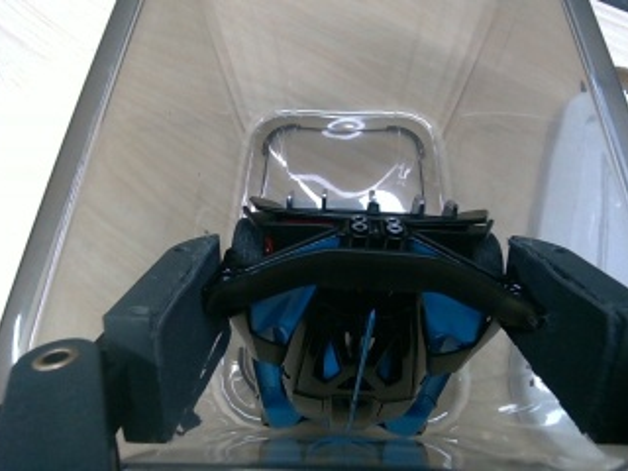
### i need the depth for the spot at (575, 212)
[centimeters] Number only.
25.3

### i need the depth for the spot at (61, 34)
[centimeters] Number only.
33.8

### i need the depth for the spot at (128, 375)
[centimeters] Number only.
6.5

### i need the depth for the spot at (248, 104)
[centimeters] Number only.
29.3

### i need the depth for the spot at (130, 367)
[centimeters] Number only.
6.4

